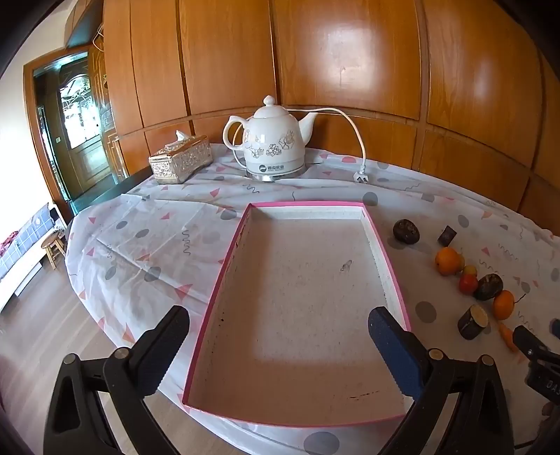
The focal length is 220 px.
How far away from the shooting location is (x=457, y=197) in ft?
1.205

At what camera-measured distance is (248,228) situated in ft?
1.062

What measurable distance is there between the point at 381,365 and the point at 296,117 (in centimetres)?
57.1

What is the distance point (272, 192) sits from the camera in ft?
1.319

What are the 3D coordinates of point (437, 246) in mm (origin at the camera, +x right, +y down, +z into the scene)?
(255, 6, 276)

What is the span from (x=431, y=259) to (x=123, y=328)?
44.2cm

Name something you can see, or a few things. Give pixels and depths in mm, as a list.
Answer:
- gold tissue box (180, 159): 507 mm
- white electric kettle (273, 140): 418 mm
- shallow pink-rimmed box (224, 265): 236 mm

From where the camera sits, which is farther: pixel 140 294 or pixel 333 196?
pixel 333 196

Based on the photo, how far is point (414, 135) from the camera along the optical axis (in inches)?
15.61

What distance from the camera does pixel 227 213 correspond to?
37.3cm

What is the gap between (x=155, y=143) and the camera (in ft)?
2.688

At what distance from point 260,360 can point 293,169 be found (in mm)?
409

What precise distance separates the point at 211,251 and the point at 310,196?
0.200 metres

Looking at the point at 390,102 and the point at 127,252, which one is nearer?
the point at 127,252

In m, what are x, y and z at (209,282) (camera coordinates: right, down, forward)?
(-0.084, 0.049, 0.253)

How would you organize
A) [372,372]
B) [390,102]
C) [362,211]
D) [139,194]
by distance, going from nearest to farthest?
[372,372]
[362,211]
[390,102]
[139,194]

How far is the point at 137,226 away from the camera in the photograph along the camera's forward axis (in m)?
0.383

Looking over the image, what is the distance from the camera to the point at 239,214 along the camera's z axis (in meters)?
0.368
